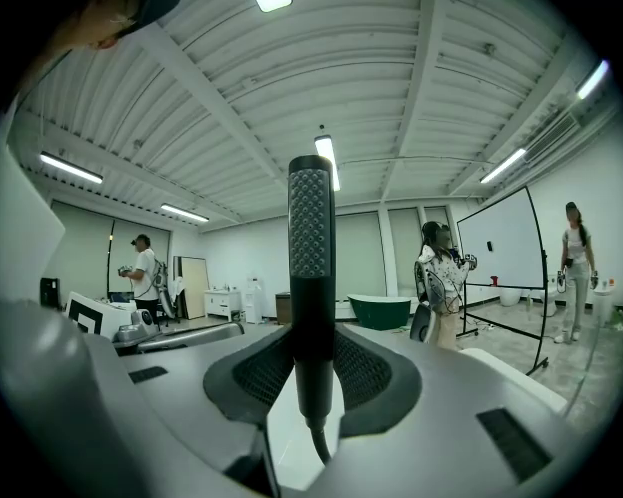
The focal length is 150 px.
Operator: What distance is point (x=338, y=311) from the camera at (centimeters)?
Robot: 571.7cm from the camera.
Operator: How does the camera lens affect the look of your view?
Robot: The wide fisheye lens bends straight lines and leaves the corners of the view dark.
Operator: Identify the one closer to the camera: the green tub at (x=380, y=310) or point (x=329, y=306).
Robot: Going with point (x=329, y=306).
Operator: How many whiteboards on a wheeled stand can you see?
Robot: One
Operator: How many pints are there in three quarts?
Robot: There are six pints in three quarts.
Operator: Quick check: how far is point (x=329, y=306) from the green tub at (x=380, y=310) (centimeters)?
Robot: That's roughly 510.5cm.
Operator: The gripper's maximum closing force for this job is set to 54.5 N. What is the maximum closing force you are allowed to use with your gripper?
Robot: 54.5 N
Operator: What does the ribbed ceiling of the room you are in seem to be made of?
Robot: Corrugated metal
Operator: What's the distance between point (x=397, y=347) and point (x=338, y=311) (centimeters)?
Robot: Close to 624.0cm.
